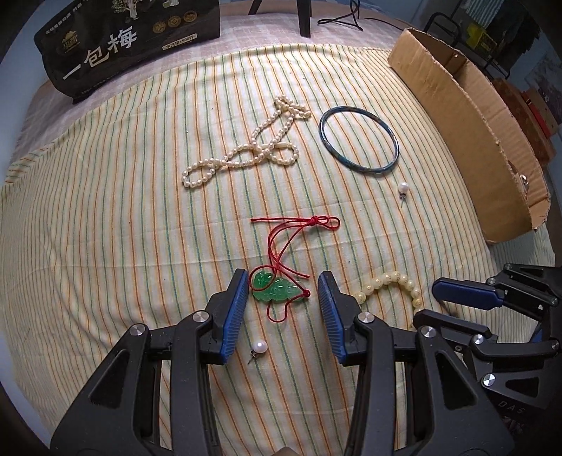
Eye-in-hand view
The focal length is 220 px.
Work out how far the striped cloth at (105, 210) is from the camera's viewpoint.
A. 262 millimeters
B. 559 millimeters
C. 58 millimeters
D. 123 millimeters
D
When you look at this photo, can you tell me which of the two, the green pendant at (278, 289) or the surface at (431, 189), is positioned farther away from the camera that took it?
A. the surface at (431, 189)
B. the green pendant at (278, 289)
A
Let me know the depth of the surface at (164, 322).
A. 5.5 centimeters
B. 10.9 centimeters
B
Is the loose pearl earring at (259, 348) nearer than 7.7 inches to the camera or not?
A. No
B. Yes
B
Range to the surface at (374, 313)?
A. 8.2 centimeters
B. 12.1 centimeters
B
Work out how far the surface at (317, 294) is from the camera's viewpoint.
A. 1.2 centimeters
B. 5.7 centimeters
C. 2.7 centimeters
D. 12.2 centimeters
D
